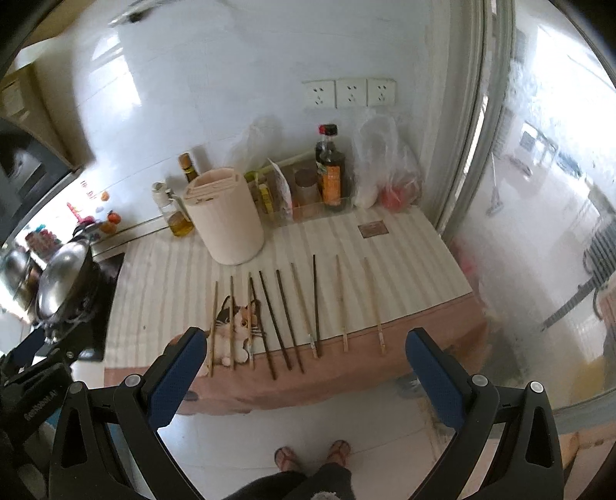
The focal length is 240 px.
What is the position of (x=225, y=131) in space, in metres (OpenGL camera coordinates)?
(-0.216, 0.340, -0.531)

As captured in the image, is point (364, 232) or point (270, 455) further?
point (270, 455)

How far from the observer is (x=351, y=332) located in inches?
18.33

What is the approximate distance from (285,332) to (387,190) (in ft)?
1.447

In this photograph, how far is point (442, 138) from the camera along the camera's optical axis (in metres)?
0.497

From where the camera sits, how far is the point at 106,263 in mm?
645

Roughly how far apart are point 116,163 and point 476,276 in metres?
1.160

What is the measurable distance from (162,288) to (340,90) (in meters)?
0.710

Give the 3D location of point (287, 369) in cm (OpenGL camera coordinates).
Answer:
(-4.0, -20.9, -43.0)

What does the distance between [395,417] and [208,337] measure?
40.53 inches

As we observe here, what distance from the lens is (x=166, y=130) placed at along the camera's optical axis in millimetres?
474

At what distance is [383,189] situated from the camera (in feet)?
1.968

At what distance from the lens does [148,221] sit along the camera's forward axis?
0.680 metres

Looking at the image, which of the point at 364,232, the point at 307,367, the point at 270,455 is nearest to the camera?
the point at 307,367

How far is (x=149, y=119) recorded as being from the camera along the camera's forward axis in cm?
43.0

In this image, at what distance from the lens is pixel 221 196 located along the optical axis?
437 millimetres

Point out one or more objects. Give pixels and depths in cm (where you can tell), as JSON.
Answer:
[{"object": "glass door", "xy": [539, 192]}, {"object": "cream cylindrical utensil holder", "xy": [225, 215], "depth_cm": 46.8}]

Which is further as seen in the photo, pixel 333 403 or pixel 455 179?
pixel 333 403
